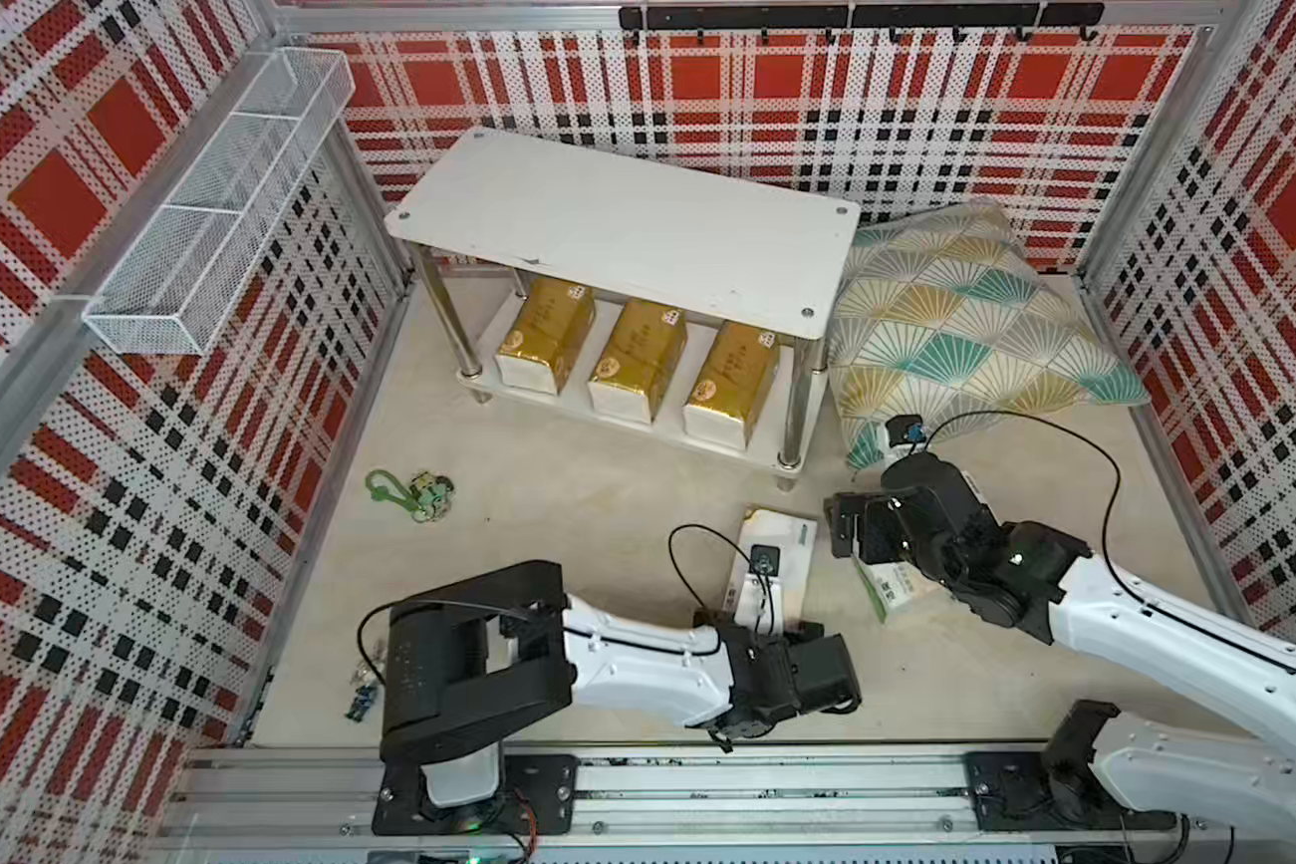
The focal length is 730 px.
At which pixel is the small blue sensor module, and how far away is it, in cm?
(366, 674), 47.9 cm
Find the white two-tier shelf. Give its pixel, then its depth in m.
(688, 309), 0.743 m
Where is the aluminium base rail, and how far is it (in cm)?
(780, 828), 74.3 cm
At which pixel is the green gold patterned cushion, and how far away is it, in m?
(944, 315), 0.953 m
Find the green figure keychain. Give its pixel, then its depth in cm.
(427, 497), 95.4 cm
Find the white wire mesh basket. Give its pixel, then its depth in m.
(171, 295), 0.694 m
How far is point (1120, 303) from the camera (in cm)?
120.9
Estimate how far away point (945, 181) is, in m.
1.171
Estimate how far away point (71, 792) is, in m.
0.636
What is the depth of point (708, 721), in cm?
57.2
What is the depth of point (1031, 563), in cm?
57.6
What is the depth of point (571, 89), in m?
1.025
